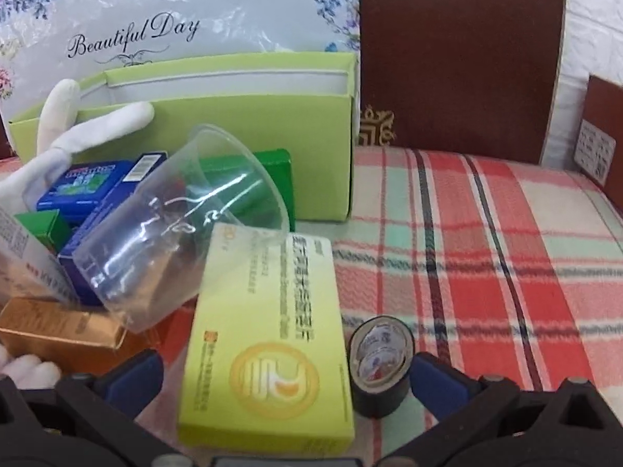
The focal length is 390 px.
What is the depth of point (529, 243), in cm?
23.5
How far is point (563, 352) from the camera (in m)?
0.167
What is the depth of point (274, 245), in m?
0.167
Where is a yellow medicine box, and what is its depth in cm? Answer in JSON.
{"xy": [264, 383], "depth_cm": 12.1}
